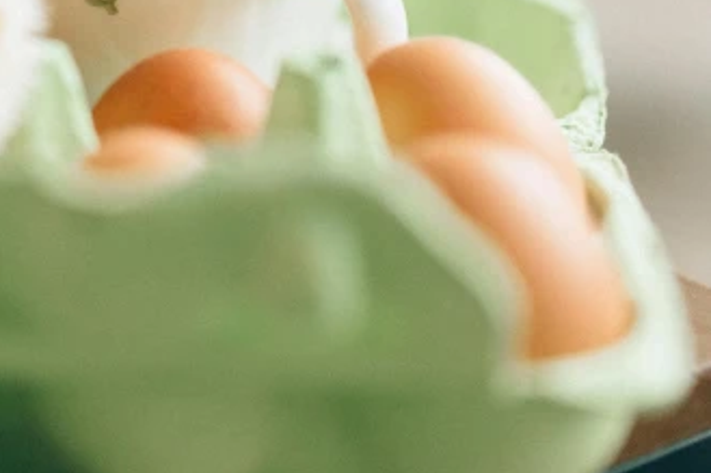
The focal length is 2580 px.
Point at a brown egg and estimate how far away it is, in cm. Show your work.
Position in the image: (534, 240)
Opposite edges: (454, 137), (612, 342)
Span in the image = sqrt((612 - 454)^2 + (342 - 137)^2) = 259 px
Actual span ≈ 4.1 cm
Depth = focal length * actual span / span in the image = 2580 * 4.1 / 259 = 40.8 cm
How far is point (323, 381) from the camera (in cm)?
39.1
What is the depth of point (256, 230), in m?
0.381
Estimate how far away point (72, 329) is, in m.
0.391
